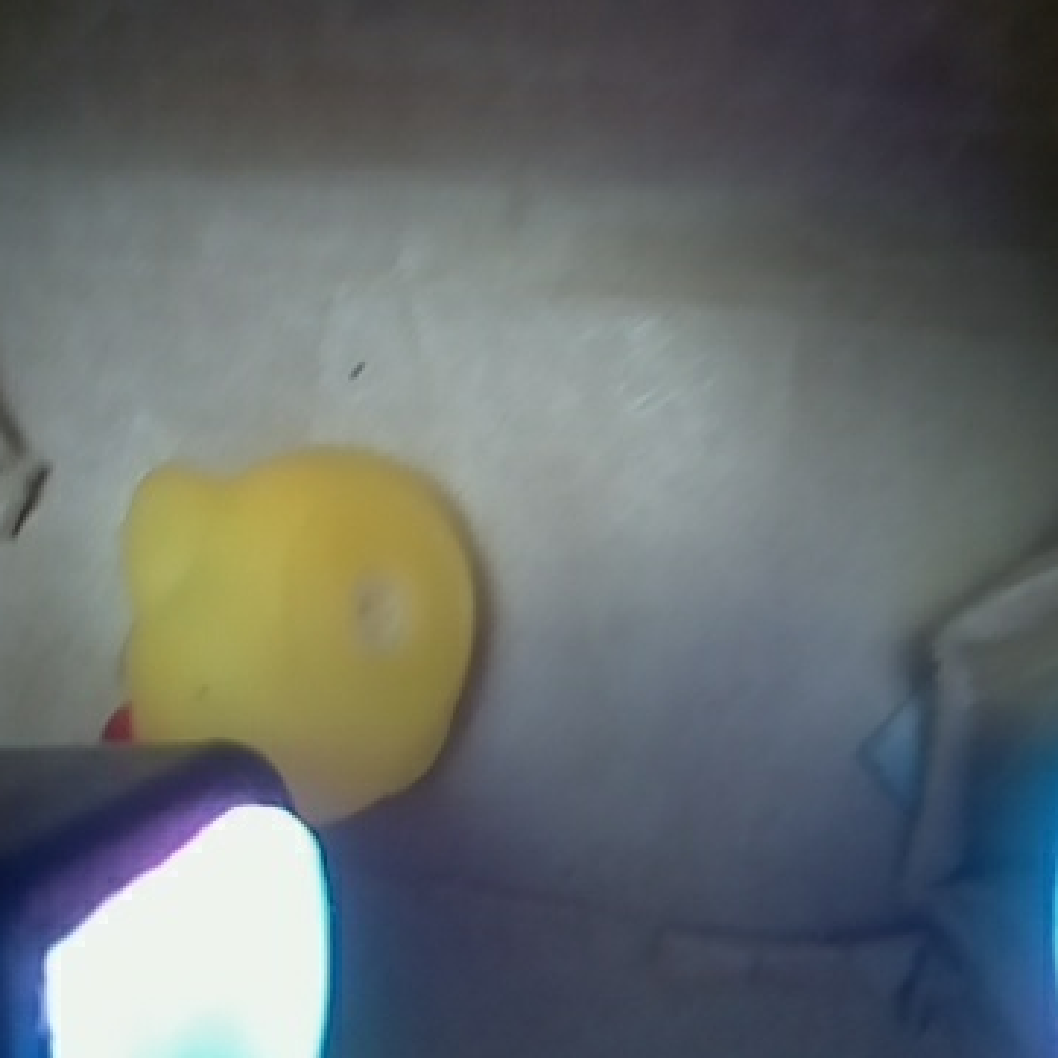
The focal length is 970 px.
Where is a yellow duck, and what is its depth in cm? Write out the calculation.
Location: (302, 615)
Opposite edges: (297, 451), (304, 811)
Span in the image = √((304 - 297)² + (811 - 451)²) = 360 px
Actual span ≈ 3.0 cm
Distance from the camera = focal length × actual span / span in the image = 970 × 3.0 / 360 = 8.1 cm
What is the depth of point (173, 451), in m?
0.098
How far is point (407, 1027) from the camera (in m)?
0.093
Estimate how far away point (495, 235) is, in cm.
9.8
